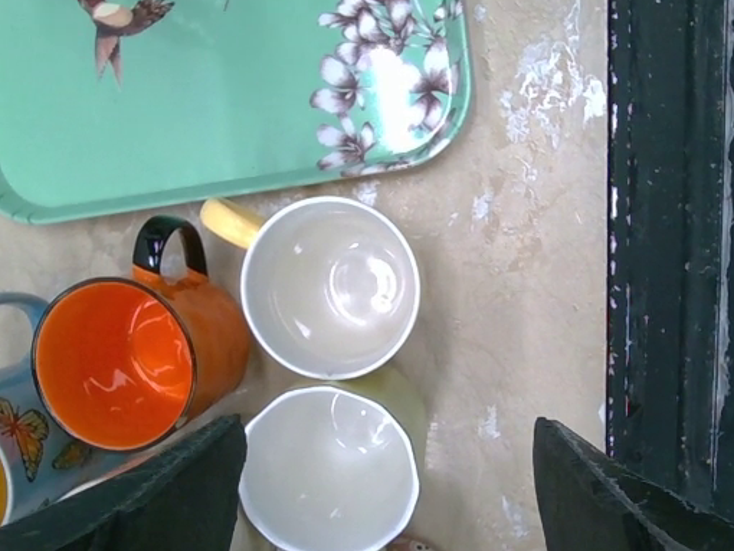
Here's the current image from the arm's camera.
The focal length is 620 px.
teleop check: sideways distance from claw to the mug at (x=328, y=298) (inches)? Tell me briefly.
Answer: Just about 2 inches to the left.
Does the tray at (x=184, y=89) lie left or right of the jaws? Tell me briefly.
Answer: left
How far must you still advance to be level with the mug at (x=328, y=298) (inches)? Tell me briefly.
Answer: Approx. 7 inches.
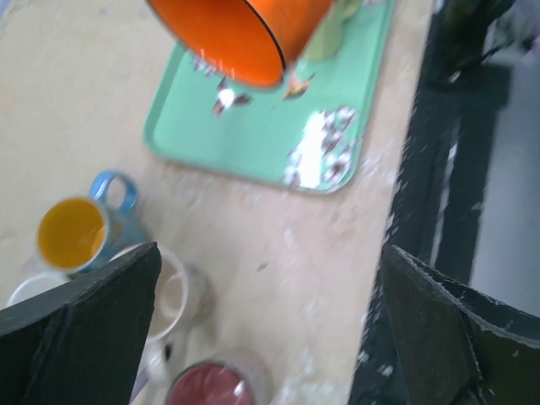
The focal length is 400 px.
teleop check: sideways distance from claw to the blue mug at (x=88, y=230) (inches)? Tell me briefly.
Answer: Just about 9 inches to the left.
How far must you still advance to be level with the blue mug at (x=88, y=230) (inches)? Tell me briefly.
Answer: Approx. 8 inches.
